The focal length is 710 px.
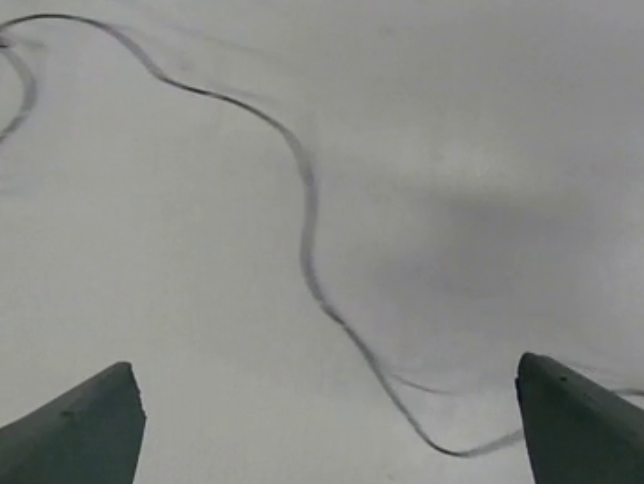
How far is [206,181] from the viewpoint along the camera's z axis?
11.89 inches

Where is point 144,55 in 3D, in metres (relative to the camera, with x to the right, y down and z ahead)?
(-0.074, -0.078, 0.304)

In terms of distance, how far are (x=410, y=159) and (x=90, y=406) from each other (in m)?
0.185

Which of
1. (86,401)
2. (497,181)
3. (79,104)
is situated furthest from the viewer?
(79,104)

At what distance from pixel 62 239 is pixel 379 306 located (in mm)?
149

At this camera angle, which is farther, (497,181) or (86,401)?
(497,181)

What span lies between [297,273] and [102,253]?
0.092 meters

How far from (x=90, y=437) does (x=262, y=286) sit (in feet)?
0.607

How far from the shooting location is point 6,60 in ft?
1.064

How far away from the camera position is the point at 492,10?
0.263m

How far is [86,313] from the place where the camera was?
0.326 m

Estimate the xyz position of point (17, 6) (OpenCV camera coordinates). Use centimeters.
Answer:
(-13.4, -10.3, 32.0)

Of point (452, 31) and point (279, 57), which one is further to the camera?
point (279, 57)

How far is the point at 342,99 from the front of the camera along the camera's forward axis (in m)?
0.282

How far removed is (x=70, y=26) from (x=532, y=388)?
0.852 ft

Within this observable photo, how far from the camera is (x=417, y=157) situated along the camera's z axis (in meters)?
0.275

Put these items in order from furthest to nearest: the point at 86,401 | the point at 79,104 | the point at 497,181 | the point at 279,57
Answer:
the point at 79,104 → the point at 279,57 → the point at 497,181 → the point at 86,401

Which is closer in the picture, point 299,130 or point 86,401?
point 86,401

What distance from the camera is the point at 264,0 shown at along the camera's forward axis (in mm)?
287

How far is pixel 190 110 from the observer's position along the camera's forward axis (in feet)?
0.987

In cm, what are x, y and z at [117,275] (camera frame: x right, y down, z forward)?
(-9.1, 1.5, 31.9)

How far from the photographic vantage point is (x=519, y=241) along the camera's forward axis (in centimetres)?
26.7

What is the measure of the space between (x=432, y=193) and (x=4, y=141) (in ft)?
0.645
